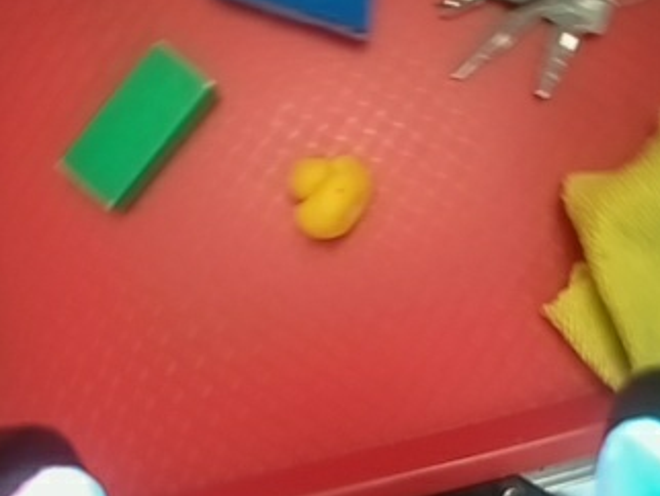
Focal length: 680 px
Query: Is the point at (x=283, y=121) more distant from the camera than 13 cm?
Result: Yes.
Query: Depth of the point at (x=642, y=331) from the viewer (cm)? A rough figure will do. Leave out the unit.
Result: 23
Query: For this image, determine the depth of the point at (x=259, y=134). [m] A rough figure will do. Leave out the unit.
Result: 0.27
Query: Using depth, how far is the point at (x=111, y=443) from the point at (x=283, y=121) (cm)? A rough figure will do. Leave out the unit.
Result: 14
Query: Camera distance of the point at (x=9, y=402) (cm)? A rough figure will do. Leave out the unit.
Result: 27
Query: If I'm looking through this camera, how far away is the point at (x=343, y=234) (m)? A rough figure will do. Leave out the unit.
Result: 0.26
